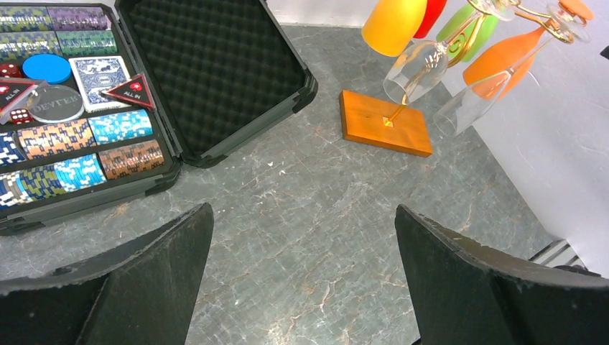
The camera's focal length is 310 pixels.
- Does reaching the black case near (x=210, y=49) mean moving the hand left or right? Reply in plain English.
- To reach the black case near (x=210, y=49), the hand has to go left.
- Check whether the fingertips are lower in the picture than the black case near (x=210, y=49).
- Yes.
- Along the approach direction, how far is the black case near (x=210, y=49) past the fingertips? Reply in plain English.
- Along where the gripper points, the separation between its tips and the black case near (x=210, y=49) is 14.0 inches.
